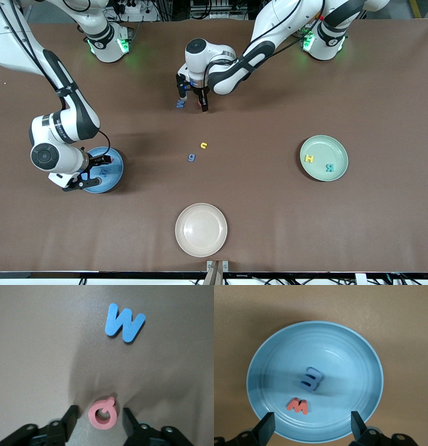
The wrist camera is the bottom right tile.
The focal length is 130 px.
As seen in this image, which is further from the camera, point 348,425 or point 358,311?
point 348,425

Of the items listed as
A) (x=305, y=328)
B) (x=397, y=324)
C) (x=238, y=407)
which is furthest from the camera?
(x=238, y=407)

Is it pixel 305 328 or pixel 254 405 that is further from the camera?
pixel 254 405

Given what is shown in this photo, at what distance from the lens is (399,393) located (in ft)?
0.74

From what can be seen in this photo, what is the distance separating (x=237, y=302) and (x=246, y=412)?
173 millimetres

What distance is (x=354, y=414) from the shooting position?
0.447 feet

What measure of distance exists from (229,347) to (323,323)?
0.14m

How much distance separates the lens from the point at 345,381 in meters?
0.21

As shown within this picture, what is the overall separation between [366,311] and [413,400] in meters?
0.18

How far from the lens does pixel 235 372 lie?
198 mm

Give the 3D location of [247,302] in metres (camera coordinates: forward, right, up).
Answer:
(0.168, -0.097, 0.083)

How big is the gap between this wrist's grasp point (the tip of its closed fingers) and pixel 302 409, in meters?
0.05

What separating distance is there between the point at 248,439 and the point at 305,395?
118mm

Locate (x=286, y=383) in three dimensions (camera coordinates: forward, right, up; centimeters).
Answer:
(20.3, -5.6, -2.7)

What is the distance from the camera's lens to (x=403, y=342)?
19.7 cm

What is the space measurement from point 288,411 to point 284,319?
14.6 centimetres

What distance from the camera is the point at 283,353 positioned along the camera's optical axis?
18.6cm

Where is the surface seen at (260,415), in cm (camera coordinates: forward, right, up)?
(19.5, -9.3, -7.5)

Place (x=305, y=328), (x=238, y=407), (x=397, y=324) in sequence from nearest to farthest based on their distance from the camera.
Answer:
(x=305, y=328) < (x=397, y=324) < (x=238, y=407)

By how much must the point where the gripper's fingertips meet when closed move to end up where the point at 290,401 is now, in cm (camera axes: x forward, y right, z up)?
(4.8, -3.9, 0.2)

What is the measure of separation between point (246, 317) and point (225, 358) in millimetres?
69

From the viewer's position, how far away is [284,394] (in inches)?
8.24

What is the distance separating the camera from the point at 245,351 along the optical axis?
188mm

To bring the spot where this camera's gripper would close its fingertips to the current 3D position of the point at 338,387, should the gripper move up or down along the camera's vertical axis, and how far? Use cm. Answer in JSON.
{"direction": "up", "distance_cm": 2.5}

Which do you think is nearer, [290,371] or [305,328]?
[305,328]

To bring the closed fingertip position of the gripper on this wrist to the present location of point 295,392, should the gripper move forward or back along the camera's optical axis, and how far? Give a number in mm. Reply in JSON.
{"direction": "forward", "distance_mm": 46}

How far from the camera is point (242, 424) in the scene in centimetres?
22.9
